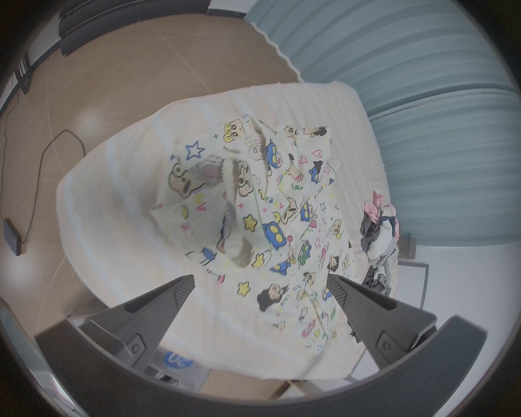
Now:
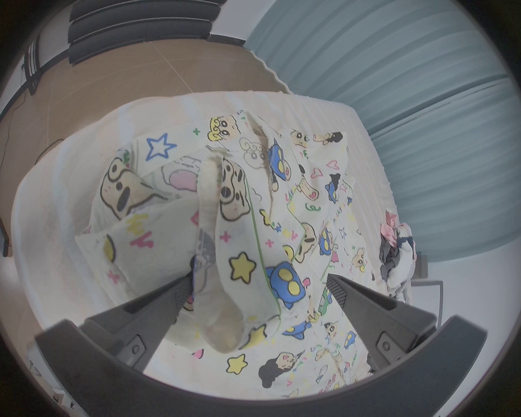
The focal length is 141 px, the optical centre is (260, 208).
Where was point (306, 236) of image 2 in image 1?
[290, 207]
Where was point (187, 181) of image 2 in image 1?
[213, 172]
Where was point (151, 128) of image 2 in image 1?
[184, 135]
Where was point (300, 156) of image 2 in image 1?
[291, 146]
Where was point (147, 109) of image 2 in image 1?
[176, 116]
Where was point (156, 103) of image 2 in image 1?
[181, 110]
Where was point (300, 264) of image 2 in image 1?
[285, 224]
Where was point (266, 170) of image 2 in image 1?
[264, 161]
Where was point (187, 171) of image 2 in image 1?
[213, 165]
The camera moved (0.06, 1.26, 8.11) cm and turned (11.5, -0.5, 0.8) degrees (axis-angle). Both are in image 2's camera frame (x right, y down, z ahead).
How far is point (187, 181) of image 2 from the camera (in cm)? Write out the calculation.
Match in image 1: (213, 172)
Lens distortion: too large to triangulate
Depth ≈ 11.3 cm
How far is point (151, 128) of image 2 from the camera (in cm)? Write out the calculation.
Match in image 1: (184, 135)
Lens distortion: too large to triangulate
Depth ≈ 10.5 cm
